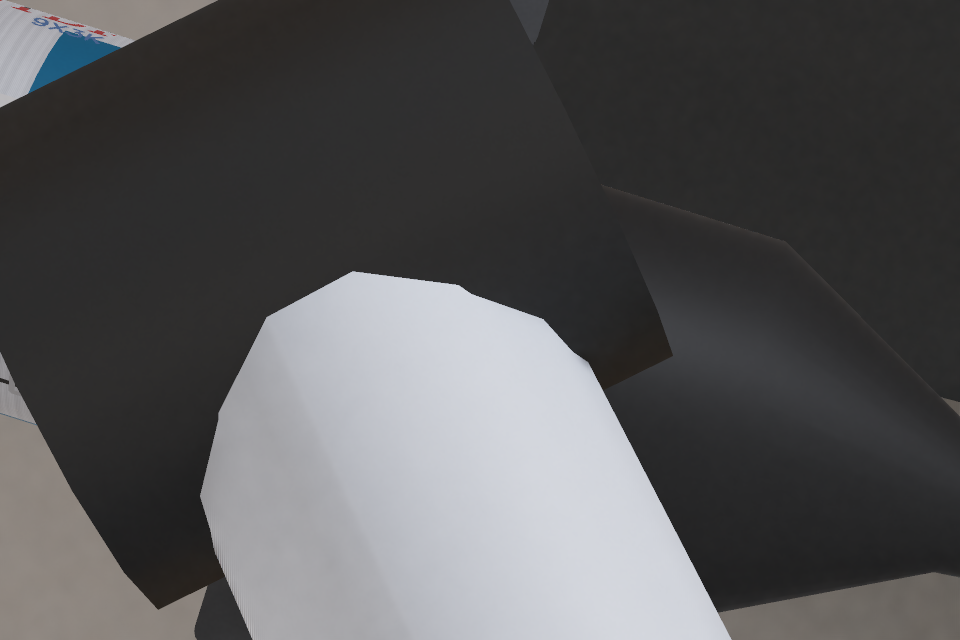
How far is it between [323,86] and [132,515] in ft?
0.201

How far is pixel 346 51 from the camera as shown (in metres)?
0.413

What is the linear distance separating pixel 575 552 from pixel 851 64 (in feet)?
2.885

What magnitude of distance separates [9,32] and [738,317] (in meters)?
0.168

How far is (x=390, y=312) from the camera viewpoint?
40.6 centimetres

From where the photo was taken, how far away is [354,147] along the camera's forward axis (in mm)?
409

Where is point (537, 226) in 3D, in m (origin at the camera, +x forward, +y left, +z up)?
(0.410, -0.007, 0.012)

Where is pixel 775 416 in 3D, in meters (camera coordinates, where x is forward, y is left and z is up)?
(0.661, -0.061, -0.020)

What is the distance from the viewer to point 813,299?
67.8 cm

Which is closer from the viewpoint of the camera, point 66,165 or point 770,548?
point 66,165

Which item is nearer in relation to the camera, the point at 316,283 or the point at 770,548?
the point at 316,283

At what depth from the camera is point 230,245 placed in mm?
408

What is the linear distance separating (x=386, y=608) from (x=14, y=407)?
31.4 centimetres

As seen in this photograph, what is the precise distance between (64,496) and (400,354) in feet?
4.979

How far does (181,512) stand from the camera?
418 millimetres

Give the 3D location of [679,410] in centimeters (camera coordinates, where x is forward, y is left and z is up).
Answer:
(65.7, -4.1, -1.9)

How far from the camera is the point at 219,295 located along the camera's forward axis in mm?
407

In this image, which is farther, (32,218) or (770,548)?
(770,548)

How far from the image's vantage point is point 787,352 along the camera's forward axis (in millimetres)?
665

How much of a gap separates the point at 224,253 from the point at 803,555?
0.957 feet

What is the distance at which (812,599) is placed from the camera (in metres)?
1.842
